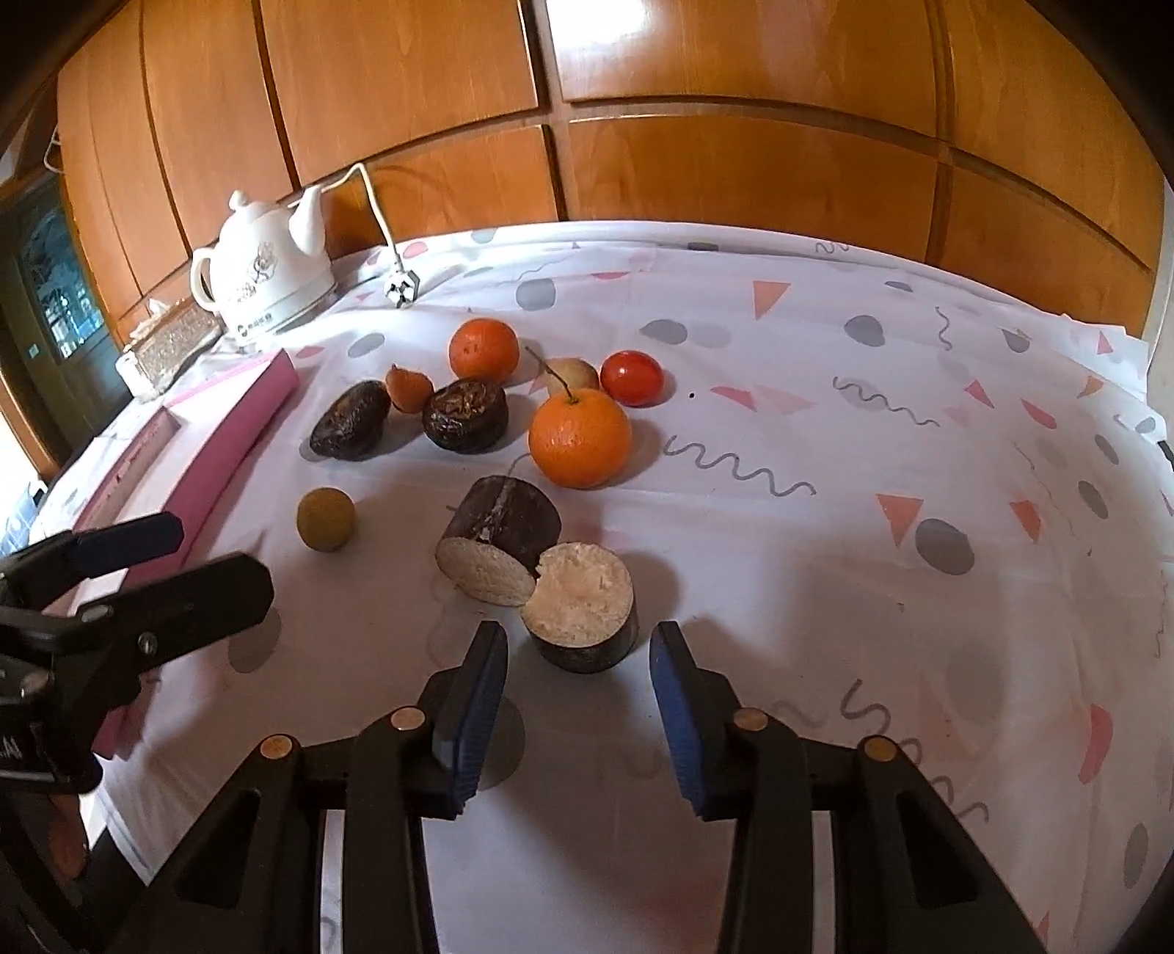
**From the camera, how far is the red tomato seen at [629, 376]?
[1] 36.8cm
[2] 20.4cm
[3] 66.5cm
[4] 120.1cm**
2

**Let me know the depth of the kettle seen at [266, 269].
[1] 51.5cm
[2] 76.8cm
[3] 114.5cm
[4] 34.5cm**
4

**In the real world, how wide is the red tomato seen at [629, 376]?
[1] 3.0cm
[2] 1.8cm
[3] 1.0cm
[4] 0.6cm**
1

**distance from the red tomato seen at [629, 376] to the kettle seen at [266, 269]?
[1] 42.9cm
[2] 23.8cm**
1

